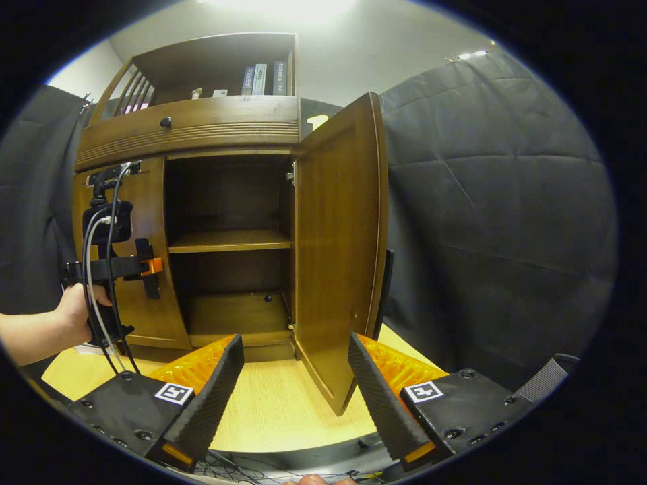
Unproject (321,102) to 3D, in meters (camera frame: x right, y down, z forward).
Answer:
(0.021, -1.019, 1.125)

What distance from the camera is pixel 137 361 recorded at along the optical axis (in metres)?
0.353

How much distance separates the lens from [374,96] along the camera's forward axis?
0.157 meters

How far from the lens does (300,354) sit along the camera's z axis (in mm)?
456

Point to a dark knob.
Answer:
[166, 122]

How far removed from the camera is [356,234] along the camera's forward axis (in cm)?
21.6

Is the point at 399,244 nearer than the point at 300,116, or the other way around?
the point at 300,116

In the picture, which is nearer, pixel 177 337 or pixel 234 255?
pixel 177 337

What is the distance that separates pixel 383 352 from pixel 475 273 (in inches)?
33.32

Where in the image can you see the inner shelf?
(229,240)

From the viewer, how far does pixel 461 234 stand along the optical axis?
75.8 centimetres

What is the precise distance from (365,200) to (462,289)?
85.5 centimetres

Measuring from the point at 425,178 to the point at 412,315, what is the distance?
2.473ft

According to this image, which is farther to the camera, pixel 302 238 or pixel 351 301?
pixel 302 238

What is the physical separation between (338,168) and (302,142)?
160 millimetres

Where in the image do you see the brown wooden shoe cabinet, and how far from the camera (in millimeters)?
(200,128), 327 millimeters

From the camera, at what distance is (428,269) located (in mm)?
920

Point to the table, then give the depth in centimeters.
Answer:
(267,411), 31.3 centimeters

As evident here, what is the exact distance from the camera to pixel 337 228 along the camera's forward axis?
255 millimetres

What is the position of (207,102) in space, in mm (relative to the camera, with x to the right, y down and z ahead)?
(-230, -342, 317)

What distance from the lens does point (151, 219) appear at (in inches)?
13.20
